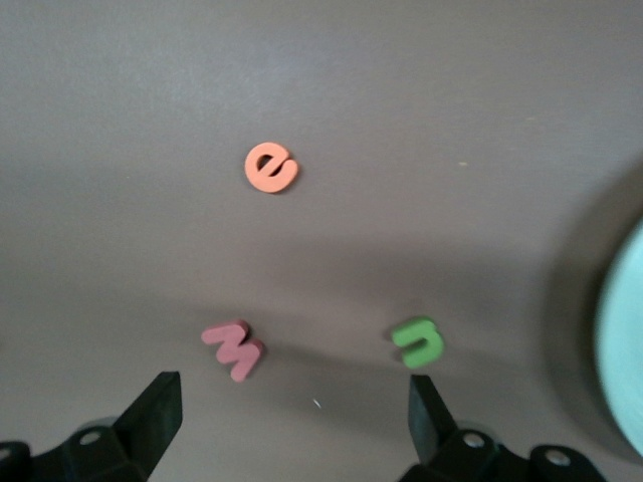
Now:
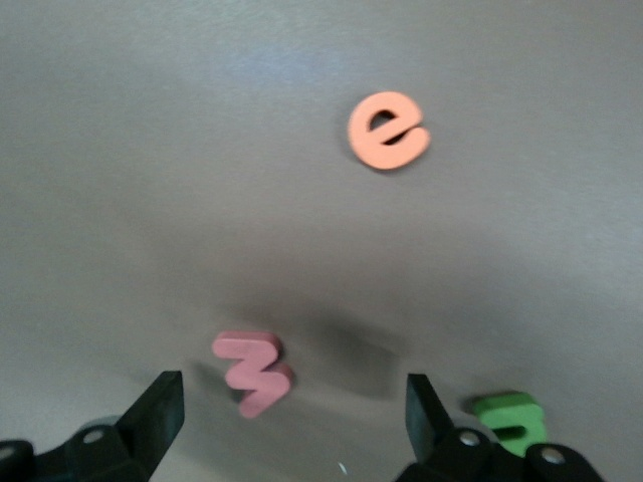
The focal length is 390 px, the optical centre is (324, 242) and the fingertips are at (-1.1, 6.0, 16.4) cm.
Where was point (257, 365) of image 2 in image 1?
[234, 342]
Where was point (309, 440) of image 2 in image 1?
[287, 387]
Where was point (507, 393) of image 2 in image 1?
[409, 318]
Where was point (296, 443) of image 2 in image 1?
[279, 391]
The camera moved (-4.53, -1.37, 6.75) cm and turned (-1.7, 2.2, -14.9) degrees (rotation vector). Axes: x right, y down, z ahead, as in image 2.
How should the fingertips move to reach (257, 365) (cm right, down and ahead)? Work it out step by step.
Match in image 1: (234, 342)
Lens distortion: small
With the camera's turn undone = (234, 342) rotated by (1.7, -2.2, 14.9) degrees = (197, 302)
Parallax in y = 302 - 365 = -63 px
Pixels from centre = 302 - 242 = 60 px
Depth = (focal length * move down - pixels from centre * move ahead) / parallax = (390 * (-1.37) - 60 * 6.75) / (-63) = (-534.3 - 405) / (-63) = -939.3 / (-63) = 14.9 cm
Right of the camera = (x - centre x) * depth / focal length = (257 - 324) * 14.9 / 390 = -2.6 cm
Down from the camera = (y - centre y) * depth / focal length = (365 - 242) * 14.9 / 390 = 4.7 cm
From the fingertips = (right, down, depth) - fingertips = (-2.6, 4.7, 14.9) - (-1.1, 6.0, 16.4) = (-1.5, -1.3, -1.5) cm
Is that point where the fingertips would close? maybe
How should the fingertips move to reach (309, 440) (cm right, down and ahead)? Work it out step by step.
Match in image 1: (287, 387)
Lens distortion: small
With the camera's turn undone = (287, 387) rotated by (1.7, -2.2, 14.9) degrees = (238, 359)
Parallax in y = 359 - 440 = -81 px
Pixels from centre = 359 - 242 = 117 px
Depth = (focal length * move down - pixels from centre * move ahead) / parallax = (390 * (-1.37) - 117 * 6.75) / (-81) = (-534.3 - 789.75) / (-81) = -1324.05 / (-81) = 16.3 cm
Right of the camera = (x - centre x) * depth / focal length = (309 - 324) * 16.3 / 390 = -0.6 cm
Down from the camera = (y - centre y) * depth / focal length = (440 - 242) * 16.3 / 390 = 8.3 cm
From the fingertips = (right, down, depth) - fingertips = (-0.6, 8.3, 16.3) - (-1.1, 6.0, 16.4) = (0.5, 2.3, -0.1) cm
Is that point where the fingertips would close? no
